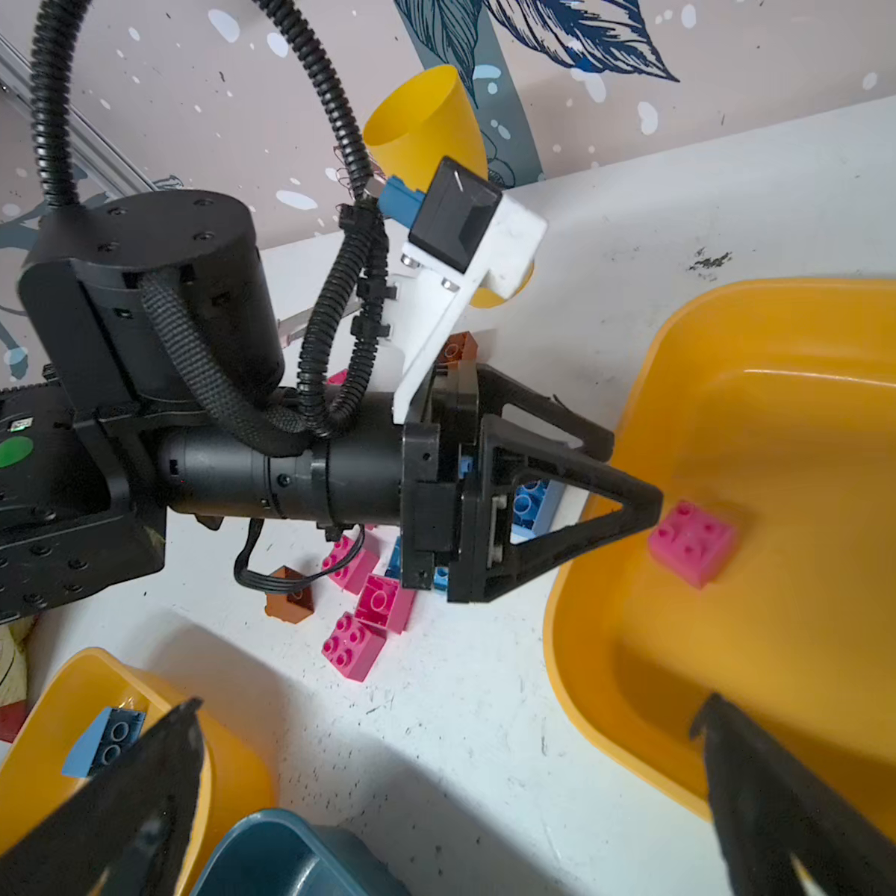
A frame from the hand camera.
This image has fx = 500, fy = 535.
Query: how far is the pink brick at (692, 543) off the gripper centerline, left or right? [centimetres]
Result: Estimate: 12.7 centimetres right.
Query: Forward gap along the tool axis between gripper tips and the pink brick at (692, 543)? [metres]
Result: 0.149 metres from the fingertips.
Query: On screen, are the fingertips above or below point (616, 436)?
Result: In the picture, the fingertips are below point (616, 436).
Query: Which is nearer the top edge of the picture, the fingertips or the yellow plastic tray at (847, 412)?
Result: The yellow plastic tray at (847, 412) is closer to the top edge than the fingertips.
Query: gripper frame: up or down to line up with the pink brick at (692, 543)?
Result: For pointing at the pink brick at (692, 543), the required vertical shift in the gripper's frame is down.
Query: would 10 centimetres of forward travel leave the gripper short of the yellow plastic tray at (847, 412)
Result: yes
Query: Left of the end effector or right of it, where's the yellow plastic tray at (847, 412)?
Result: Right, no doubt.
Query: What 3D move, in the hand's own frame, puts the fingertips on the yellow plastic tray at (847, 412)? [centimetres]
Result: Shift 22.4 centimetres right, 2.7 centimetres down and 19.5 centimetres forward.
